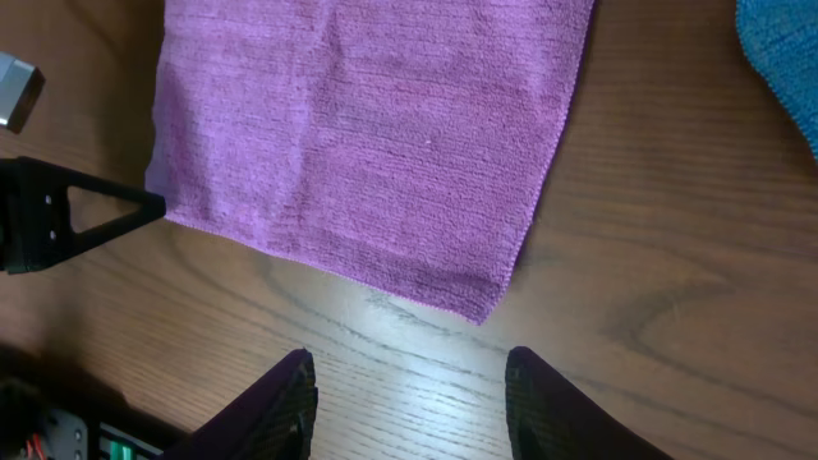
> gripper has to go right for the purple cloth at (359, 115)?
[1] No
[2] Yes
1
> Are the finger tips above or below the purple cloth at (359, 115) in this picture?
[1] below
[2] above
1
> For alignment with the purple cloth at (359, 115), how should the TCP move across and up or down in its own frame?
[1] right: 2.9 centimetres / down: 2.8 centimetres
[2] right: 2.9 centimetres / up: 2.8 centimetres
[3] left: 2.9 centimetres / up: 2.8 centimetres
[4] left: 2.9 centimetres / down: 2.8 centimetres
3
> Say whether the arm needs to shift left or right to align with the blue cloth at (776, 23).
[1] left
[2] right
2
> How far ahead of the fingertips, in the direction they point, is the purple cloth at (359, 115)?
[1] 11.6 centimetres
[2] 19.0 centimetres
2
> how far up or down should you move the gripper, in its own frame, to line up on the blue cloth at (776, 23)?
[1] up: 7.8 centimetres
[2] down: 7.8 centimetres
1
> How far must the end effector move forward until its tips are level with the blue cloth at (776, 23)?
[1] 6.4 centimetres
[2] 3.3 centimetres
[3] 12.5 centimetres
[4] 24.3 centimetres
3
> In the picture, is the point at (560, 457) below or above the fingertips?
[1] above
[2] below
2
